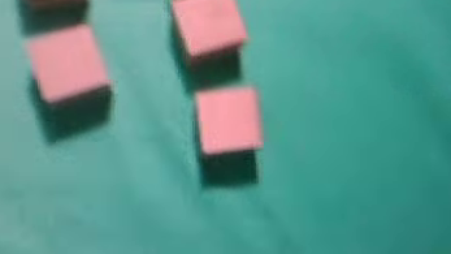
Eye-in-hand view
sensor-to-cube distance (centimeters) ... 30.1
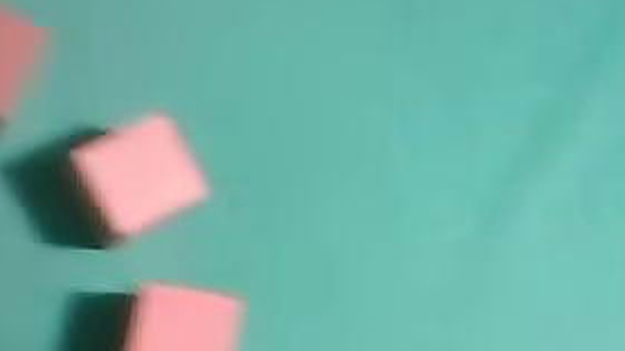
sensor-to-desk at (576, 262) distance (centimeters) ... 43.6
